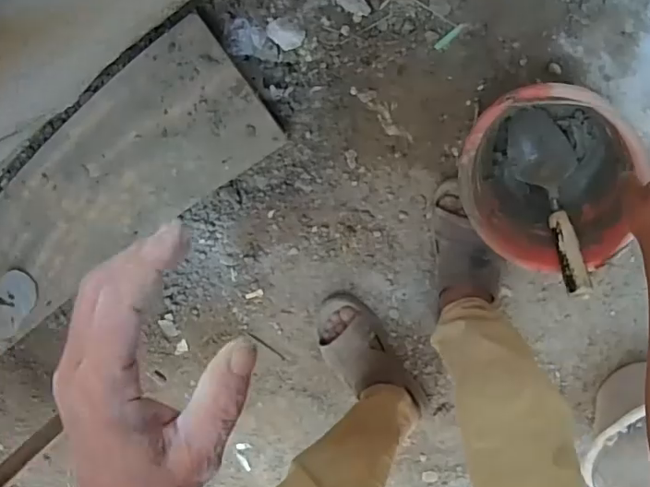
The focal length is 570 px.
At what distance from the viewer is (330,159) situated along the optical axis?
0.85 meters

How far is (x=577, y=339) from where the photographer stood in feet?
2.86

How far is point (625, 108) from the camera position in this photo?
70.6 cm

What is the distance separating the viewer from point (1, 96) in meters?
0.45

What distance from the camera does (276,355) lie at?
3.339 ft

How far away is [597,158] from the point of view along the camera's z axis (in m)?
0.74

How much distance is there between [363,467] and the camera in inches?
28.77

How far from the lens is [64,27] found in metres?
0.41

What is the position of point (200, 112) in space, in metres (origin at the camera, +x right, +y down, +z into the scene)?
(-0.187, -0.194, 0.811)

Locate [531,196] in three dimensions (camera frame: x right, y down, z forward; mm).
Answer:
(293, -72, 779)

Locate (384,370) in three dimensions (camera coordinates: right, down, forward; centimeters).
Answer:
(9.8, 21.1, 92.7)

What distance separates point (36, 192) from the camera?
2.935ft
